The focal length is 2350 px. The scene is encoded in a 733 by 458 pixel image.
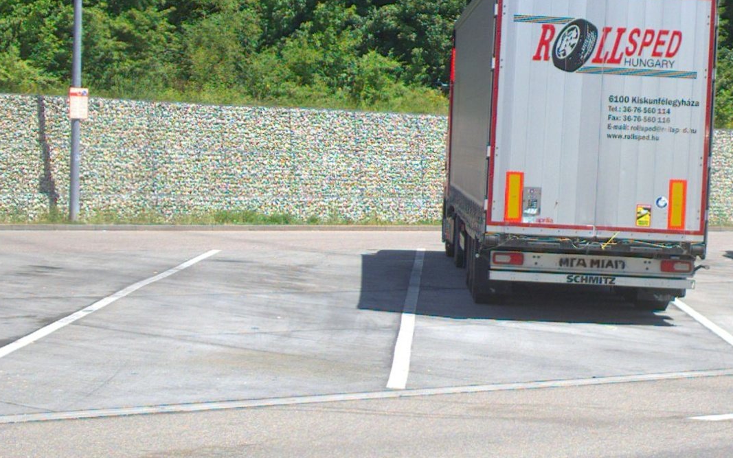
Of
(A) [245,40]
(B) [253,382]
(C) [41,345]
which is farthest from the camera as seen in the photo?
(A) [245,40]

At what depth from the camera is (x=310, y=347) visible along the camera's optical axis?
22.5m

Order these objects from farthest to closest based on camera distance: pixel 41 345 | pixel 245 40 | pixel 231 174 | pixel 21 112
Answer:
pixel 245 40, pixel 231 174, pixel 21 112, pixel 41 345

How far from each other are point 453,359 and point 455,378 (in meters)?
1.52

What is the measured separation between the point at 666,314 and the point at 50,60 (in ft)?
84.6

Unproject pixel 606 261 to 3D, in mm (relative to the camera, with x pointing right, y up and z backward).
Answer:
(2754, -376, -26914)

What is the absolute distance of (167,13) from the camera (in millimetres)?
53412

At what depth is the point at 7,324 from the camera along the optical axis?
923 inches

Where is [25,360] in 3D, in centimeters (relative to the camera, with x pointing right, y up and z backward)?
(-293, -112, -2036)

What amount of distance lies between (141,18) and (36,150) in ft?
19.4

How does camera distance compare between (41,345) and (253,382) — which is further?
(41,345)

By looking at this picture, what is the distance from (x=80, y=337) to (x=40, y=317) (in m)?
2.15

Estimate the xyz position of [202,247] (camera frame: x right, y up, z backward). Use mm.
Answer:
(-2801, -314, -40257)

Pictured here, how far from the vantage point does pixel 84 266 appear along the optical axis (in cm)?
3320

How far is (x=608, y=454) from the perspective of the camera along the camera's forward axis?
13.9 m

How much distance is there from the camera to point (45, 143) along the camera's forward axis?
159 feet

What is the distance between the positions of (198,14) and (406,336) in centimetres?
3313

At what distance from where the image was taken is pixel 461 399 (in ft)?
59.6

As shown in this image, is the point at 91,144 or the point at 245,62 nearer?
the point at 91,144

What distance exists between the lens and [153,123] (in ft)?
165

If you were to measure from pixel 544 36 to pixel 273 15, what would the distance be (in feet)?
98.6

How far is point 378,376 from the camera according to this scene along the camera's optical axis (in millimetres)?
19940
